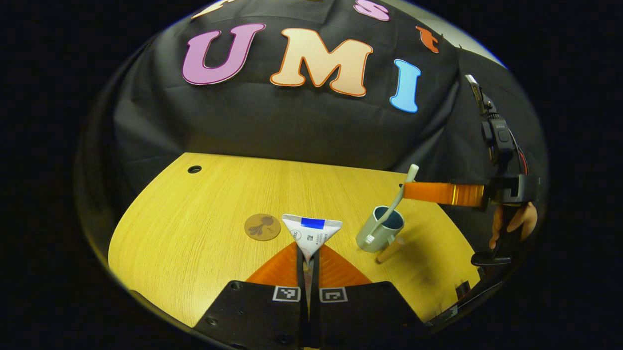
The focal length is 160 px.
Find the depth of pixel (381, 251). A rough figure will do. About 13 inches.
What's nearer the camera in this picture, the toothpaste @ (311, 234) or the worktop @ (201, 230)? The toothpaste.
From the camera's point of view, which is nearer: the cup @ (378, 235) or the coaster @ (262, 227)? The cup.
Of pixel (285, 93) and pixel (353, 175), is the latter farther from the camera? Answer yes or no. Yes.
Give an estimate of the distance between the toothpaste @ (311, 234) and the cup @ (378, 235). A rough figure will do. About 9 inches.
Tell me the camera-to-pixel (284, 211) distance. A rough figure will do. About 15 inches.
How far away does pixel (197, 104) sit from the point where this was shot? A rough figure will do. About 16 inches.
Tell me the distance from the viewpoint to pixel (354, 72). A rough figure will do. About 18 inches.
